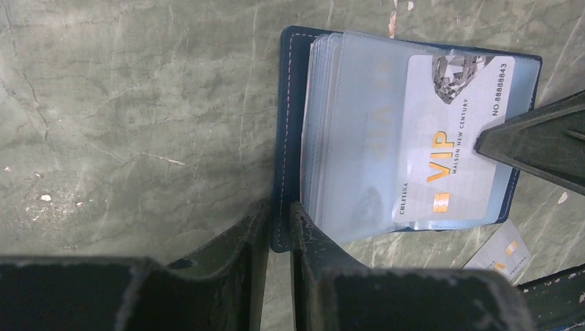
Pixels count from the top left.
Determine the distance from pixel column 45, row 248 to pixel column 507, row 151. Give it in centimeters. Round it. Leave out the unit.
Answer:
21
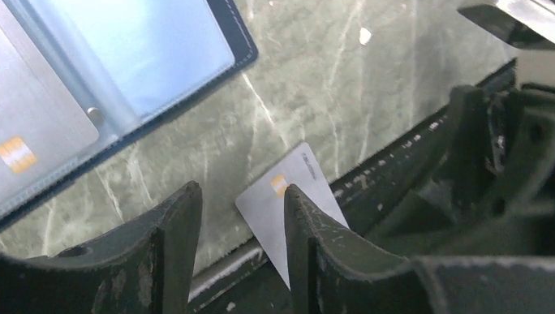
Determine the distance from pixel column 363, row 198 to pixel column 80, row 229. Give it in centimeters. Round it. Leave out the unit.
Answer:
16
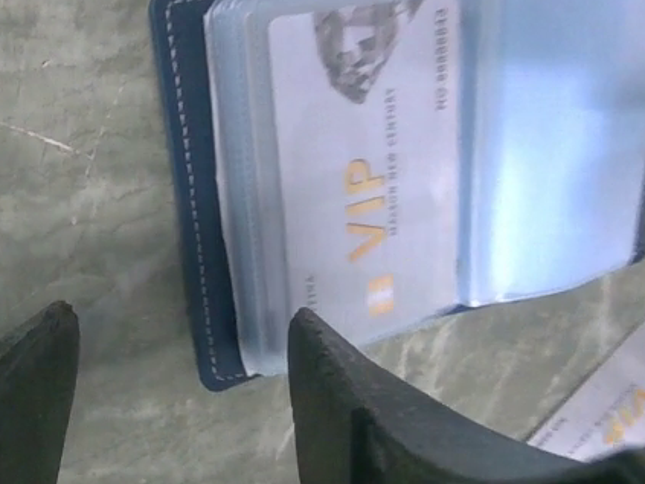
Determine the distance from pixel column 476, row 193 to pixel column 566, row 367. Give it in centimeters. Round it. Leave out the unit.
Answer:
9
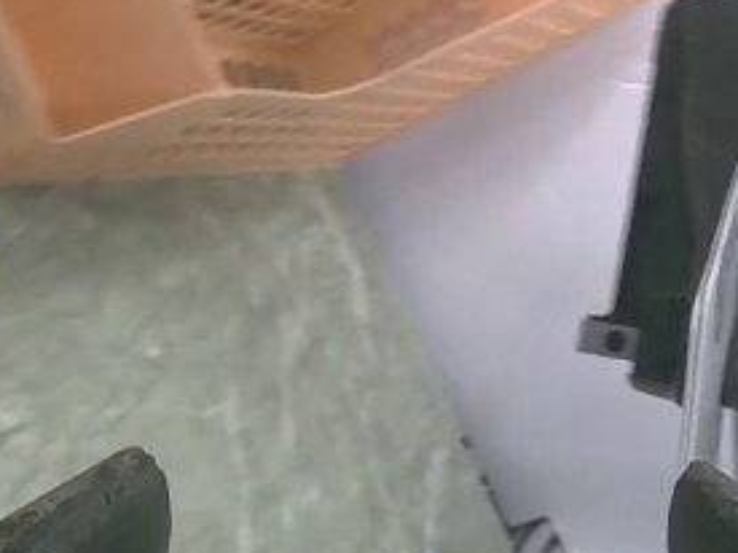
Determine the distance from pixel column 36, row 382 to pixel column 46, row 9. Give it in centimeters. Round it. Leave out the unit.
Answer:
17
